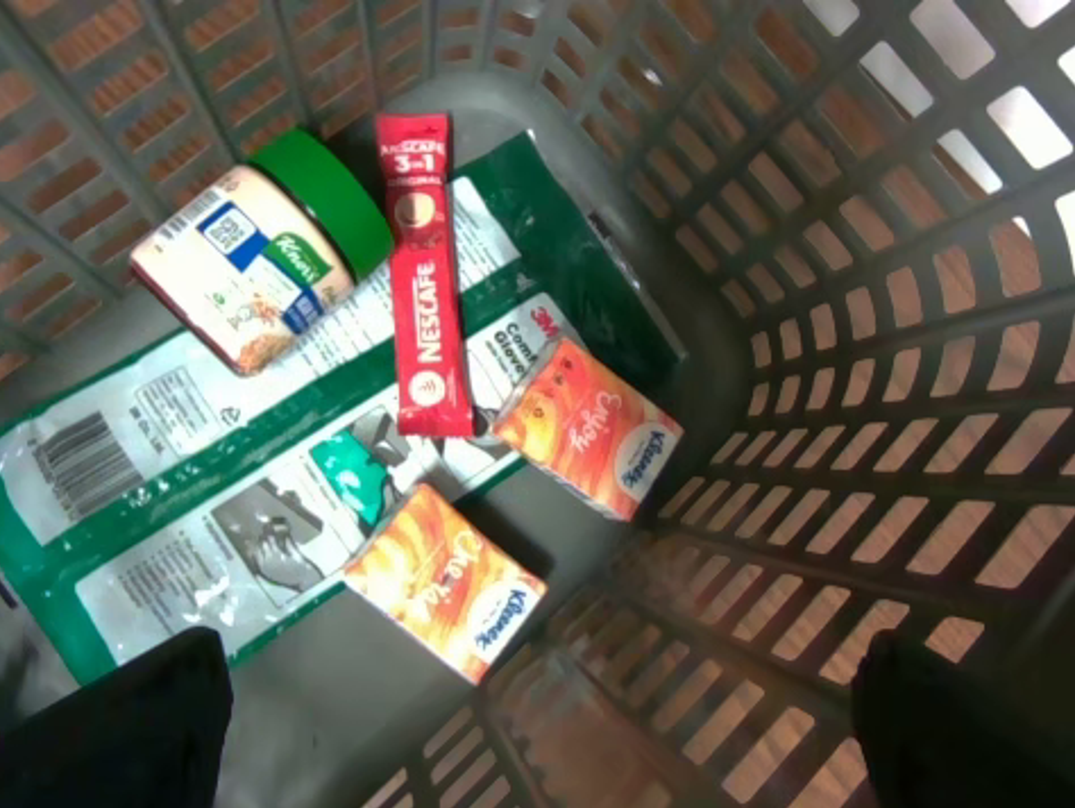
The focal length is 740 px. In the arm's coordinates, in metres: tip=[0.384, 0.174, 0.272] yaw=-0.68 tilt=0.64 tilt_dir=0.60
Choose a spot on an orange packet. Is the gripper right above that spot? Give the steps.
Orange packet: at (432, 575)
Going straight down, the gripper lands at: (422, 566)
Offset right in the image ≈ 0.004 m
Offset up in the image ≈ -0.003 m
Image right, in the arm's axes = (cos(yaw), sin(yaw)) = (cos(-0.68), sin(-0.68)) = (0.778, -0.629)
Image up, in the arm's axes = (-sin(yaw), cos(yaw)) = (0.629, 0.778)
Move = offset right × image right + offset up × image up = 0.004 × (0.778, -0.629) + (-0.003) × (0.629, 0.778) = (0.001, -0.005) m
Target = tip + move = (0.384, 0.174) + (0.001, -0.005) = (0.385, 0.169) m
Length of the move = √(0.001² + (-0.005)²) = 0.005 m
Lined up (within 0.02 m)? 0.005 < 0.02, so yes
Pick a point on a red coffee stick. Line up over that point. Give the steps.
Red coffee stick: at (436, 407)
Going straight down, the gripper lands at: (422, 566)
Offset right in the image ≈ 0.004 m
Offset up in the image ≈ 0.069 m
Image right, in the arm's axes = (cos(yaw), sin(yaw)) = (cos(-0.68), sin(-0.68)) = (0.778, -0.629)
Image up, in the arm's axes = (-sin(yaw), cos(yaw)) = (0.629, 0.778)
Move = offset right × image right + offset up × image up = 0.004 × (0.778, -0.629) + 0.069 × (0.629, 0.778) = (0.047, 0.051) m
Target = tip + move = (0.384, 0.174) + (0.047, 0.051) = (0.431, 0.225) m
Length of the move = √(0.047² + 0.051²) = 0.069 m
Already lined up (within 0.02 m)? 0.069 ≥ 0.02, so no
